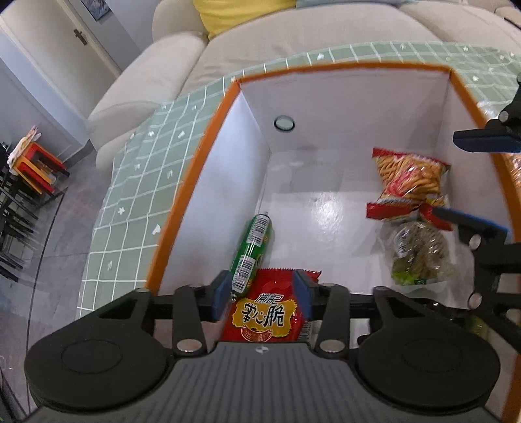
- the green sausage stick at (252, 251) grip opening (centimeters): 2.2
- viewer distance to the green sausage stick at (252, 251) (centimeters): 21.7
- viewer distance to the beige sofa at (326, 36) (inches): 17.3
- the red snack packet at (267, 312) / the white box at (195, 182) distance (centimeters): 11.1
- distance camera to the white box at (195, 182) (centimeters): 17.0
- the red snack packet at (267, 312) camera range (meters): 0.176
